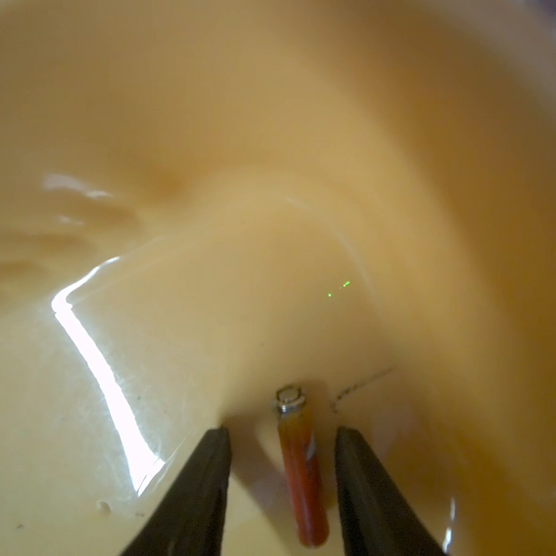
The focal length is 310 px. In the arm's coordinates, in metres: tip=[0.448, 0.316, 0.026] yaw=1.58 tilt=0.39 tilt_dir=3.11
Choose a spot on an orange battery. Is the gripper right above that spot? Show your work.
Orange battery: pixel (300, 472)
Spot straight below the gripper: (283, 449)
Gap right in the picture ≈ 0.005 m
Gap up in the picture ≈ -0.004 m
Picture right, in the arm's axes = (cos(yaw), sin(yaw)) = (cos(1.58), sin(1.58)) = (-0.009, 1.000)
Picture up, in the arm's axes = (-sin(yaw), cos(yaw)) = (-1.000, -0.009)
Move = gap right × picture right + gap up × picture up = 0.005 × (-0.009, 1.000) + (-0.004) × (-1.000, -0.009) = (0.004, 0.005) m
New position = tip + move = (0.448, 0.316) + (0.004, 0.005) = (0.452, 0.321) m
Distance to move = √(0.004² + 0.005²) = 0.006 m
Lined up (within 0.02 m)? 0.006 < 0.02, so yes
